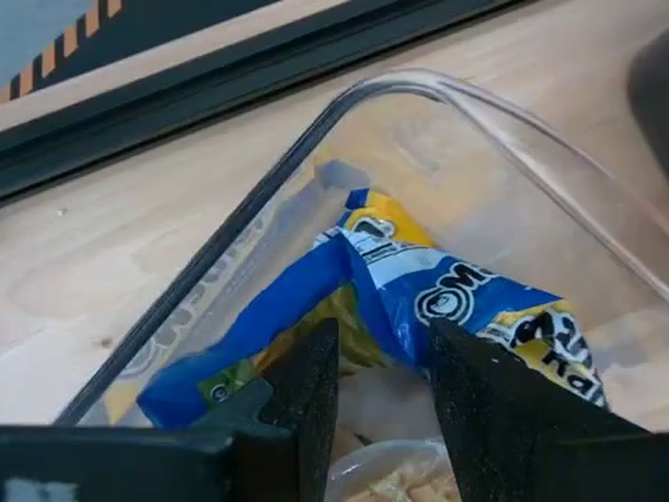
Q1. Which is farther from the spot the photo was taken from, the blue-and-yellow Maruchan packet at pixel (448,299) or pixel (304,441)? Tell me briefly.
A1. That would be the blue-and-yellow Maruchan packet at pixel (448,299).

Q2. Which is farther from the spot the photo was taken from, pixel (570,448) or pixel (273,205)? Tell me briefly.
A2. That would be pixel (273,205).

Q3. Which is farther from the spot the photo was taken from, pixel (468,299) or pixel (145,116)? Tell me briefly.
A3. That would be pixel (145,116).

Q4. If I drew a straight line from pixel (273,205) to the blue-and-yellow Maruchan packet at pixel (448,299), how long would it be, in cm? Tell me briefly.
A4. The distance is about 9.8 cm.

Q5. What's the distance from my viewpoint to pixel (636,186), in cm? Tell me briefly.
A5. Approximately 20.5 cm.

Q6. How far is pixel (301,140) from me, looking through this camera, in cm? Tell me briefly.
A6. 19.2 cm, roughly.

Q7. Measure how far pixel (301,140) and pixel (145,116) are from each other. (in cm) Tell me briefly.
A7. Estimated: 6.2 cm.

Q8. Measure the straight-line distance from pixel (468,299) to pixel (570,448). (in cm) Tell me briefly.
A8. About 6.2 cm apart.

